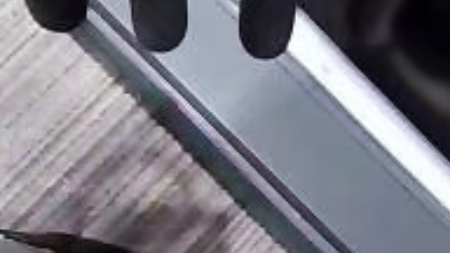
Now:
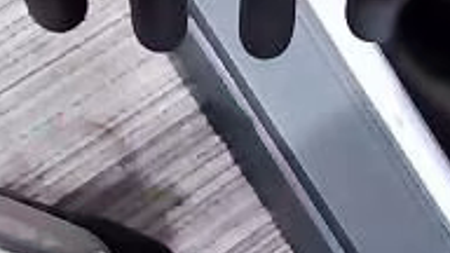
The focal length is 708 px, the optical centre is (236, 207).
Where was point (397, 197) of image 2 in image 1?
[340, 146]
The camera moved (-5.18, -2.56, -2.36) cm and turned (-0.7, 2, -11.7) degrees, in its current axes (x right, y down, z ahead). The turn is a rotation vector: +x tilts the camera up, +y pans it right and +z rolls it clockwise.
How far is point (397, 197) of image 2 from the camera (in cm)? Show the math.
Same point in image 1: (340, 146)
Lens distortion: small
Corrected for the turn = (340, 146) rotated by (0.7, -2, 11.7) degrees = (326, 157)
Parallax in x = 326 − 397 = -71 px
Pixels from centre = 326 − 236 = 90 px
Depth = (focal length × move right − pixels from centre × move ahead) / parallax = (708 × (-5.18) − 90 × (-2.36)) / (-71) = (-3667.44 − (-212.4)) / (-71) = -3455.04 / (-71) = 48.7 cm
